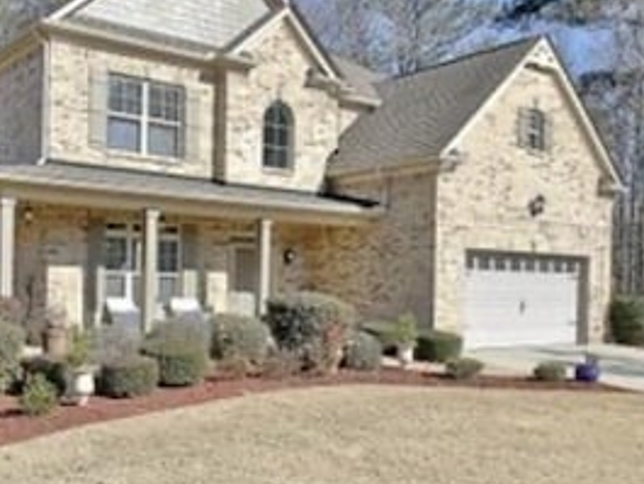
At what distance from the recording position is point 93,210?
656 inches

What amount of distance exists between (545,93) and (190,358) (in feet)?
44.1

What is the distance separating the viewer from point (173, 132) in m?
18.3

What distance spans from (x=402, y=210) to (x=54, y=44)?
28.1 ft

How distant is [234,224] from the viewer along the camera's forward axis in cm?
1887

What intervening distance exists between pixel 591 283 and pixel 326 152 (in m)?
7.38

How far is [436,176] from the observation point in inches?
732

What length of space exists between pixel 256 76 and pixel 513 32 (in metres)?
15.8

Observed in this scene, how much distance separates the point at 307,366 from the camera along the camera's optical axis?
42.6ft

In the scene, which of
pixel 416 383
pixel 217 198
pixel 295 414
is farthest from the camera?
pixel 217 198

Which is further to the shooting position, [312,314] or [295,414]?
[312,314]

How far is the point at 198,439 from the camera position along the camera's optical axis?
814 centimetres

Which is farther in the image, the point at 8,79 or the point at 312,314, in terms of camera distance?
the point at 8,79

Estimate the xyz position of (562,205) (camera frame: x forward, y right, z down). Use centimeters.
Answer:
(2149, 572, -86)

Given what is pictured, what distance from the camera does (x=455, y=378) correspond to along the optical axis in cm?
1358

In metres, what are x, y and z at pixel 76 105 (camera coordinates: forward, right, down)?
(16.55, -5.17, -2.88)

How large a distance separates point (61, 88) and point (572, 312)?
1370 centimetres

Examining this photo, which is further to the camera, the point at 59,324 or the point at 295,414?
the point at 59,324

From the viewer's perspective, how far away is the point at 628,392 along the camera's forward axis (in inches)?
537

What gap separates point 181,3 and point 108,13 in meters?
2.07

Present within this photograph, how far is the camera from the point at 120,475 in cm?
679

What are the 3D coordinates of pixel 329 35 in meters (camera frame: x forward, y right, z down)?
(35.12, 0.13, -8.67)

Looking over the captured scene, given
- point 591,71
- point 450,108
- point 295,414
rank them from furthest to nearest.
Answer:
point 591,71, point 450,108, point 295,414
